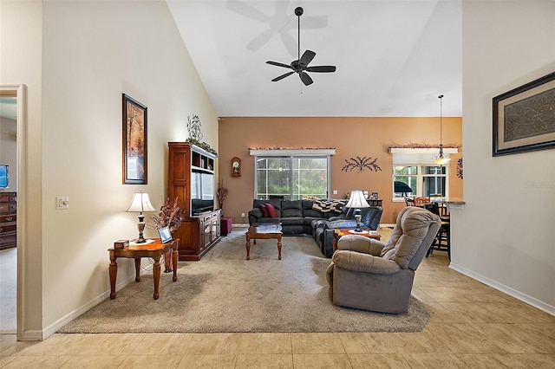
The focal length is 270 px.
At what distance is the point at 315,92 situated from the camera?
294 inches

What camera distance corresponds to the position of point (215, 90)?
7.38m

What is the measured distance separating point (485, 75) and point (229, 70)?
5219 mm

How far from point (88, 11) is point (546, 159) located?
5.01 meters

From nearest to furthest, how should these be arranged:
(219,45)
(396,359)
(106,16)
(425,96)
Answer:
(396,359), (106,16), (219,45), (425,96)

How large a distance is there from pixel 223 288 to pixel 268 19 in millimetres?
4896

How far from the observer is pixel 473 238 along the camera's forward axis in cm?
369

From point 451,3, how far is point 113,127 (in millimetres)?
5938

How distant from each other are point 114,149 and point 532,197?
15.7 ft

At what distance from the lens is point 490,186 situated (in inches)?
136

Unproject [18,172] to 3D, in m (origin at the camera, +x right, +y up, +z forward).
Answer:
(-2.18, 0.10, 2.24)

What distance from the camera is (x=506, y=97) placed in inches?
127

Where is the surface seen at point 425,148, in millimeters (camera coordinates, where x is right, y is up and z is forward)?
(4664, 1135, 8422)

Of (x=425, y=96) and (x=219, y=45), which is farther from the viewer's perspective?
(x=425, y=96)

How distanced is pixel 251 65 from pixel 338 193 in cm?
457

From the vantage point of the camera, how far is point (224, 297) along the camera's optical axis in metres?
3.02

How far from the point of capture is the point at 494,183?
11.1 feet

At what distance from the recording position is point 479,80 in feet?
12.0

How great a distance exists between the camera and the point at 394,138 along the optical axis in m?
8.50

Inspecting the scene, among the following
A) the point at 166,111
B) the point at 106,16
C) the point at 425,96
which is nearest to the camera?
the point at 106,16

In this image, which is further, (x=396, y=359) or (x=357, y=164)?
(x=357, y=164)

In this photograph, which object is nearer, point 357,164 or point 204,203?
point 204,203

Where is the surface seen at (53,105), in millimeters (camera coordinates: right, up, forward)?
(-1996, 706, 2377)
